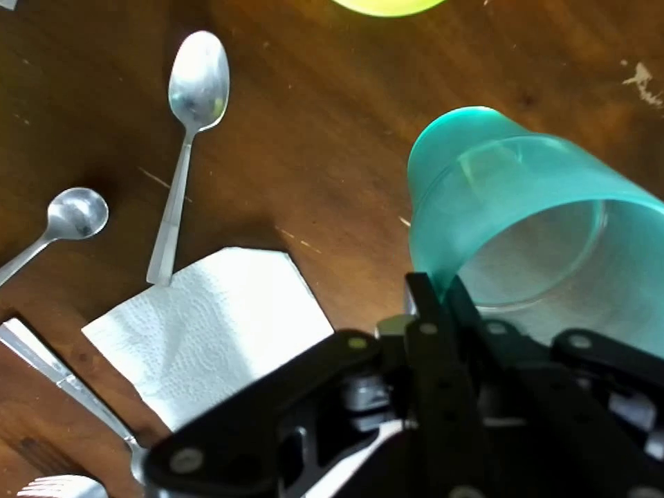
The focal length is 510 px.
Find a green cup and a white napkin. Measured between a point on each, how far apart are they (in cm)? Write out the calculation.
Green cup: at (574, 253), depth ≈ 20.6 cm
White napkin: at (208, 330), depth ≈ 36.3 cm
Offset across the image ≈ 19.8 cm
Depth offset = 36.3 − 20.6 = 15.7 cm
Distance = √(offset across the image² + depth offset²) = √(19.8² + 15.7²) = 25.3 cm
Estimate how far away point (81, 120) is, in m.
0.298
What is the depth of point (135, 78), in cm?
29.5
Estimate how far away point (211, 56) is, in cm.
28.6
